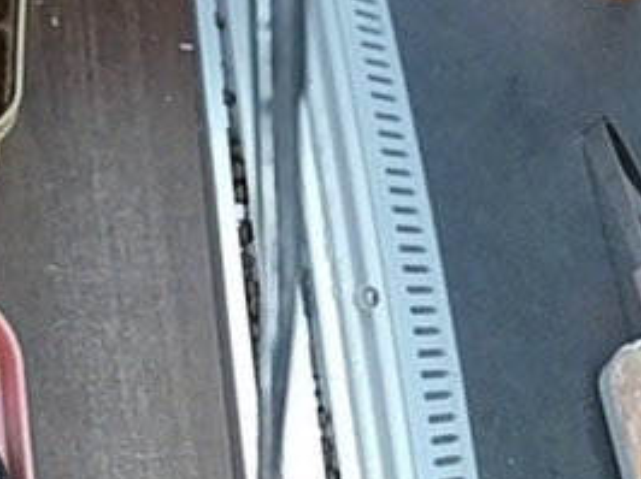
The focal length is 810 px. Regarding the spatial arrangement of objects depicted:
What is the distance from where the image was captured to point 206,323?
1.158 feet

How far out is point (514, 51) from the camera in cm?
53.1

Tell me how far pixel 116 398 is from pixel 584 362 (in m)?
0.281

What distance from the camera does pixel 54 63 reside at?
0.351m

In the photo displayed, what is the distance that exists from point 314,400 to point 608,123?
30.0 cm

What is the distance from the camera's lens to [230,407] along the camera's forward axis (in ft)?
1.135

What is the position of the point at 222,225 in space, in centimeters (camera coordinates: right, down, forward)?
(-4.5, -0.7, 37.3)

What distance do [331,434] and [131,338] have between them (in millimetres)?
102

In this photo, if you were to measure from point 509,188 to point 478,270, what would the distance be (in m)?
0.064

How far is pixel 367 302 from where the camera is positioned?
1.302 ft

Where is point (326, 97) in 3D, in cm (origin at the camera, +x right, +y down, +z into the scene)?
(0.3, -7.6, 42.9)

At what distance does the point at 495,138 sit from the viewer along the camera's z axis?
0.489m

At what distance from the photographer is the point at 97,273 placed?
1.092 feet

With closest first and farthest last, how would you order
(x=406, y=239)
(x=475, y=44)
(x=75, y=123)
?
(x=75, y=123)
(x=406, y=239)
(x=475, y=44)

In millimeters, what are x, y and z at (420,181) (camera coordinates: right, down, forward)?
(55, -31, 443)

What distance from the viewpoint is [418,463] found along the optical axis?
0.385 meters

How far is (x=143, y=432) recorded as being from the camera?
0.323 meters

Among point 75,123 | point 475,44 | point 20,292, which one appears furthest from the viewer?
point 475,44

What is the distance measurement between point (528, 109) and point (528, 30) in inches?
2.75

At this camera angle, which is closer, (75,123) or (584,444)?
(75,123)

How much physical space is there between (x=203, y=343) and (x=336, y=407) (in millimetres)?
70

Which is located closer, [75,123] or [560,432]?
[75,123]
